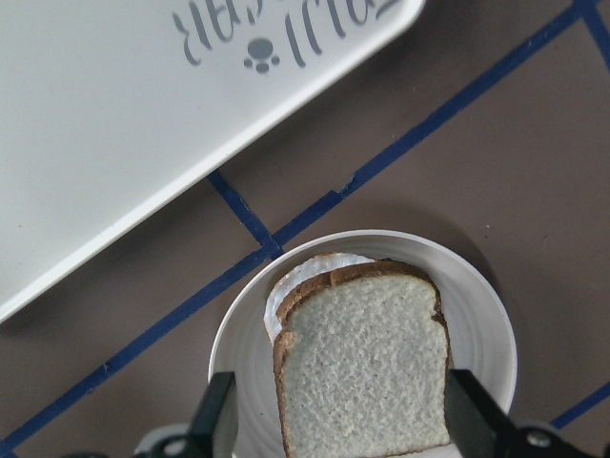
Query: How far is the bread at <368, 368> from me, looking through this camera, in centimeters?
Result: 25.7 centimeters
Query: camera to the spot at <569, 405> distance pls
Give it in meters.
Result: 0.324 meters
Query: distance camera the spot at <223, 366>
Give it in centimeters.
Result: 28.1 centimeters
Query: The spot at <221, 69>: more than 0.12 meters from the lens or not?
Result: yes
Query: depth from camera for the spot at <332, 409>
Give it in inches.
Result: 10.3 inches
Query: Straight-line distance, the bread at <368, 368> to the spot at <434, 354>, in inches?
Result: 1.6 inches
